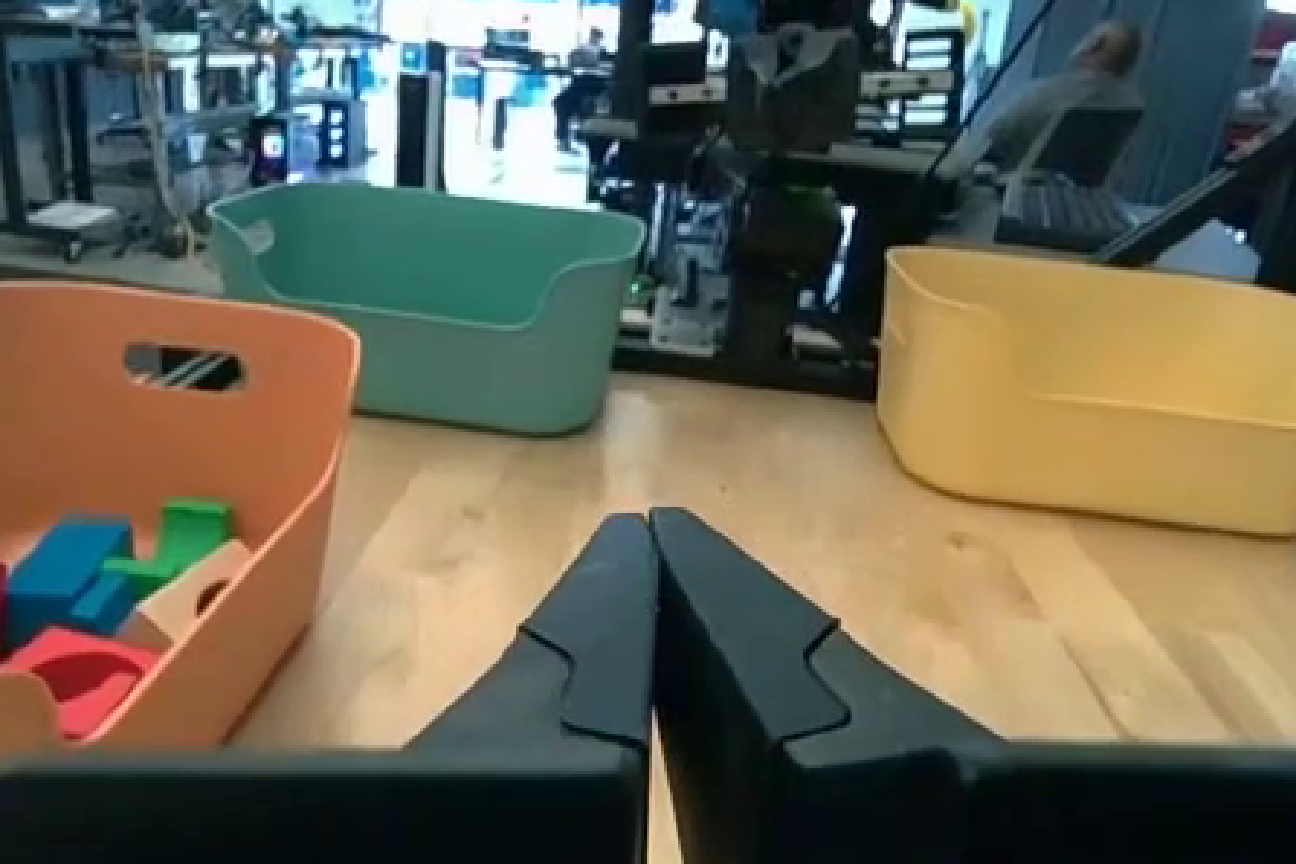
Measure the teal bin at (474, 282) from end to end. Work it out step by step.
Physical size: about 24.5 cm
Edge pixels: (224, 283), (616, 329)
Size in pixels = sqrt((616 - 224)^2 + (329 - 283)^2) = 395 px
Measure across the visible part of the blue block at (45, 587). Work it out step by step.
Physical size: about 6.3 cm
Edge pixels: (3, 631), (113, 520)
Size in pixels = sqrt((113 - 3)^2 + (631 - 520)^2) = 156 px
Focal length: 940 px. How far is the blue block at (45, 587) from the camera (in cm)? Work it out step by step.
Depth = focal length * physical size / size in pixels = 940 * 6.3 / 156 = 38.0 cm
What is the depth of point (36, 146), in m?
4.22
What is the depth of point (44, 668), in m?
0.31
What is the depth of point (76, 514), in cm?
42.4
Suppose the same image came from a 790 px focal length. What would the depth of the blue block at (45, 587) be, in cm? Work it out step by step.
Depth = focal length * physical size / size in pixels = 790 * 6.3 / 156 = 31.9 cm
